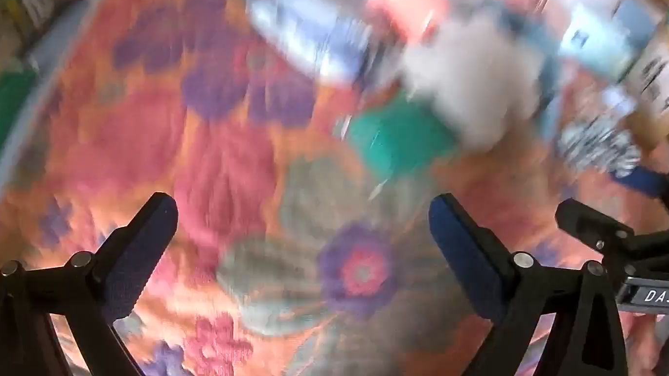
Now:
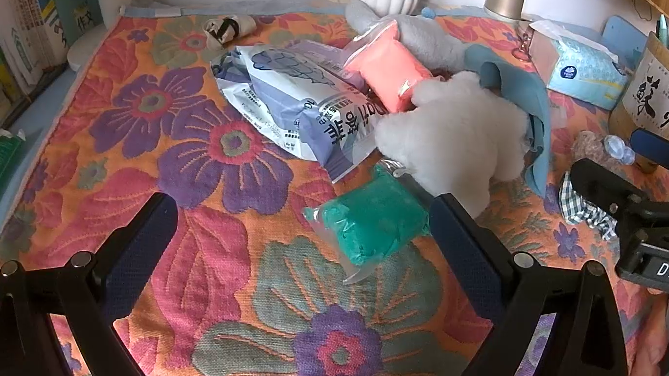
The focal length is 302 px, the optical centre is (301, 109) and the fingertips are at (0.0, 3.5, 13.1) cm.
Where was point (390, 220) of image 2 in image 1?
[411, 144]
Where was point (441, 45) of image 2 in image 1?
out of view
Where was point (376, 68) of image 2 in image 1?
[398, 5]
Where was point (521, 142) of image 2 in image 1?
[534, 87]
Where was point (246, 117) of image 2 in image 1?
[270, 40]
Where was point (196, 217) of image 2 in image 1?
[221, 133]
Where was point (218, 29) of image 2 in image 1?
out of view
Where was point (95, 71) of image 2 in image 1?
out of view
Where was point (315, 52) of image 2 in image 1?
out of view
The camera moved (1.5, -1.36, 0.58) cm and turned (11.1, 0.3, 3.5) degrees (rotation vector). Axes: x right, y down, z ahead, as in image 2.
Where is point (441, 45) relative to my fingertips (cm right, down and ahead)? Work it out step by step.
Match in image 1: out of view, so can't triangulate
Depth by eye ≈ 22.5 cm
Right of the camera ≈ 11.5 cm
Down from the camera ≈ -5.2 cm
Offset = (right, down, depth) - fingertips = (11.5, -5.2, 22.5) - (0.0, 3.5, 13.1) = (11.5, -8.7, 9.4) cm
Would closing now pinch that exact spot? no
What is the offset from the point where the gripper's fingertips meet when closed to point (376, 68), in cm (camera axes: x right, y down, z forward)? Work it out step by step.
Match in image 1: (398, 5)
Lens distortion: too large to triangulate
Depth by eye ≈ 21.0 cm
Right of the camera ≈ 5.4 cm
Down from the camera ≈ -2.9 cm
Offset = (right, down, depth) - fingertips = (5.4, -2.9, 21.0) - (0.0, 3.5, 13.1) = (5.4, -6.4, 7.9) cm
Would closing now pinch that exact spot? no
